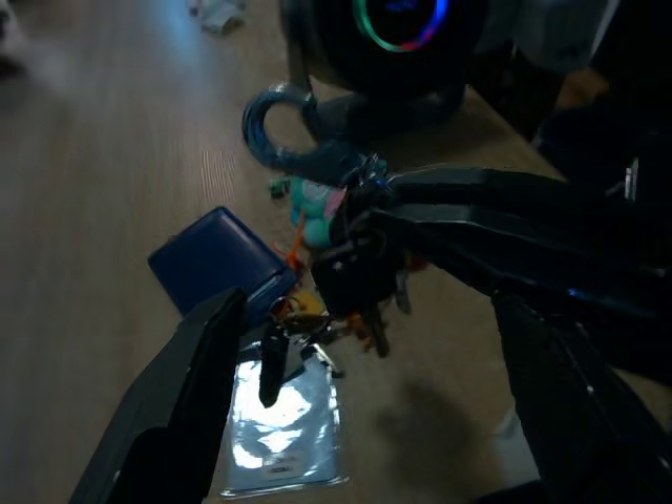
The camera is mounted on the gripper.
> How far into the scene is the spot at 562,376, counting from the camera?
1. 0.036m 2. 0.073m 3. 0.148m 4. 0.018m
2
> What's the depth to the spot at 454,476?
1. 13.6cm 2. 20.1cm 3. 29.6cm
2
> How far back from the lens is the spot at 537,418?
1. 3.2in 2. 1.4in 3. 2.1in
1
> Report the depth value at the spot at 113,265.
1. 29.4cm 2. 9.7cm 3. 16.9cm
1
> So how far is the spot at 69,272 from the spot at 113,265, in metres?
0.031m
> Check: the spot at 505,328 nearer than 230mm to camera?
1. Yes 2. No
1
